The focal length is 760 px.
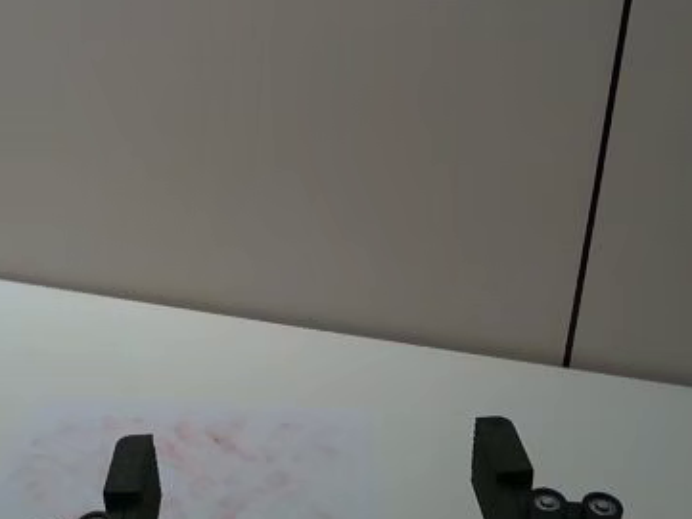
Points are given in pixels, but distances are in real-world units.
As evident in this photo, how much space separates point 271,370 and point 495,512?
36.2cm

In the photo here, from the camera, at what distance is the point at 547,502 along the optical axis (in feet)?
0.48

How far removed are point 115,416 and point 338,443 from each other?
0.14 meters

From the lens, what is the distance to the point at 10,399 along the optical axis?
1.498 feet

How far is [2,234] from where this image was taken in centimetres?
59.2

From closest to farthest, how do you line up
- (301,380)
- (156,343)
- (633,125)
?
(633,125) → (301,380) → (156,343)

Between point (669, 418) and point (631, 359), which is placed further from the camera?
point (631, 359)

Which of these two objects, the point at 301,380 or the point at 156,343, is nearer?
the point at 301,380

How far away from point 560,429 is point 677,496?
7.3cm

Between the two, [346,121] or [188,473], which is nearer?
[188,473]

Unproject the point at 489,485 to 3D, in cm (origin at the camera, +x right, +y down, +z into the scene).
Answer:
(2.9, 4.6, 15.7)

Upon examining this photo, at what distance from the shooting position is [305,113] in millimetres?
502

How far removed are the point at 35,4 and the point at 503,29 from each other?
0.32 m

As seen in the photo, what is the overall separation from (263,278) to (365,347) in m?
0.09

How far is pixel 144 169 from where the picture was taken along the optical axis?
0.54m

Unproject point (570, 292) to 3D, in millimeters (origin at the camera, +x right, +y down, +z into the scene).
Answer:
(148, 22, 511)

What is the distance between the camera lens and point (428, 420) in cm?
46.5

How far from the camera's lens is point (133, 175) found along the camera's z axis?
1.795 feet

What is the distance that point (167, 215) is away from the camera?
55.4 centimetres

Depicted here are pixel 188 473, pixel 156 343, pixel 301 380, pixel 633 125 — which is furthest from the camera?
pixel 156 343

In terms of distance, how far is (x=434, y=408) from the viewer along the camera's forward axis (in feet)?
1.56

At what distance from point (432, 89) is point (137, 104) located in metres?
0.21

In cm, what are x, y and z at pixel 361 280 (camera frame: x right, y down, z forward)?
(1.0, 1.5, 54.1)
